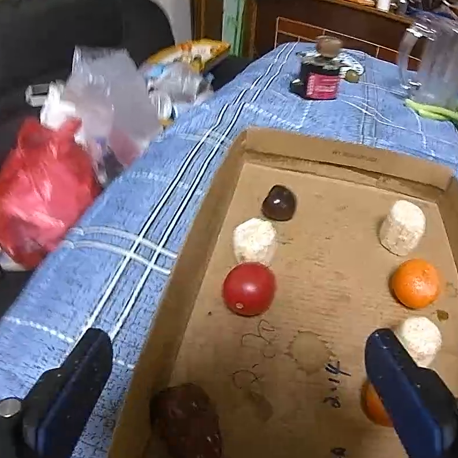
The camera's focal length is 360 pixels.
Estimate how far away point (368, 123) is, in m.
0.402
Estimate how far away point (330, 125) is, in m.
0.393
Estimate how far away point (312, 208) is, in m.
0.284
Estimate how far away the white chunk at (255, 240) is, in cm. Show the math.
Actual span ≈ 2.9 cm
Edge pixels: (232, 239), (277, 242)
Span in pixels = √((277 − 232)² + (242 − 239)²) = 45 px
Distance from the camera = focal length × actual span / span in pixels = 360 × 2.9 / 45 = 23.2 cm
